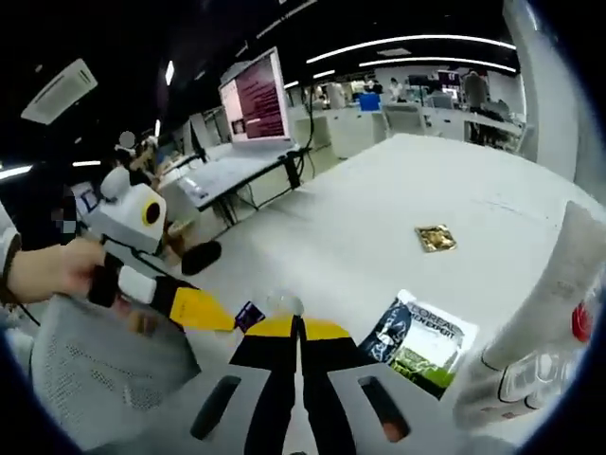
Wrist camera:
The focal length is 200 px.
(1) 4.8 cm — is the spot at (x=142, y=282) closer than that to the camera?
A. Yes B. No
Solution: B.
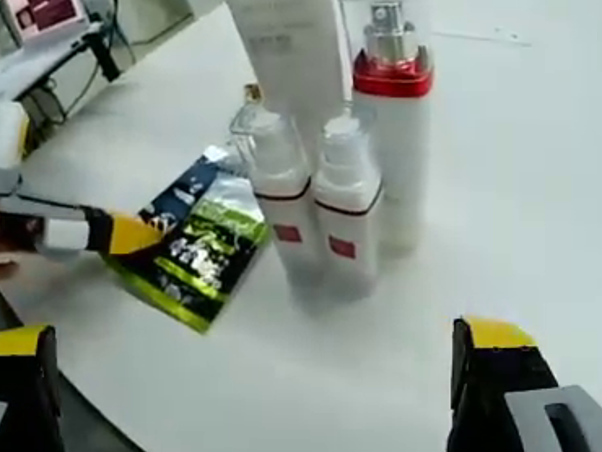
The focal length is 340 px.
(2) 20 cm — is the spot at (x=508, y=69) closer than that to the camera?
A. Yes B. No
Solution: B.
